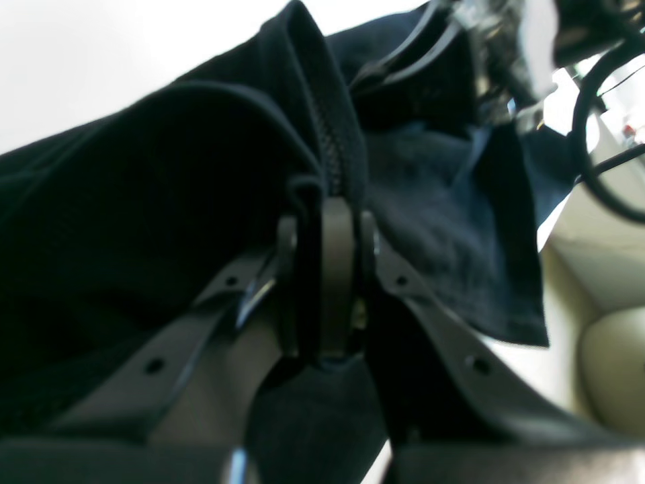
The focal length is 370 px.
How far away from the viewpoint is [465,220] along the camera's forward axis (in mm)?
254

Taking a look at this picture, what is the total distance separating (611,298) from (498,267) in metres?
2.119

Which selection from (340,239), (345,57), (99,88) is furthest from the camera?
(345,57)

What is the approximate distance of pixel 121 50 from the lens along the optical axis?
189 millimetres

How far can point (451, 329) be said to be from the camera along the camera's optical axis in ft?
0.230

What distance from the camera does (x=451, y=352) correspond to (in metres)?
0.064

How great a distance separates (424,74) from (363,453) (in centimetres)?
20.8

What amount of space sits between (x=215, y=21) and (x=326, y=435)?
242 mm

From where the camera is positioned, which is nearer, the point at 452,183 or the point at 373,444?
the point at 373,444

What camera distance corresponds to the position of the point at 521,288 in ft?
0.843

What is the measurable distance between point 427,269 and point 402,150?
0.077 m

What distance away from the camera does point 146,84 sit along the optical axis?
7.45 inches

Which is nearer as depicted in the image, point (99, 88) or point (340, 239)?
point (340, 239)

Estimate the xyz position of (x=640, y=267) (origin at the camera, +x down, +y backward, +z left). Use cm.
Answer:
(11.8, -168.2, -148.3)

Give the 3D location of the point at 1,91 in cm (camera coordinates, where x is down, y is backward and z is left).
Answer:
(-6.5, -15.7, 13.9)

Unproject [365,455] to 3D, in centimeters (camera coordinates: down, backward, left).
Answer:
(10.6, -17.9, -2.1)

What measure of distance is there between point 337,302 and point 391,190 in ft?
0.473

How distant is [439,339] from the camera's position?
6.7cm

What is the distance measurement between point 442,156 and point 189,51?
0.169 m

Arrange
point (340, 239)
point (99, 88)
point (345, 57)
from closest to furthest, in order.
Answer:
point (340, 239) < point (99, 88) < point (345, 57)

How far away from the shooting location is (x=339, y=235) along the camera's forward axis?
0.096m

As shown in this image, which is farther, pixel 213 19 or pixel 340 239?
pixel 213 19

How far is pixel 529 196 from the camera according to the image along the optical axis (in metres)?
0.270
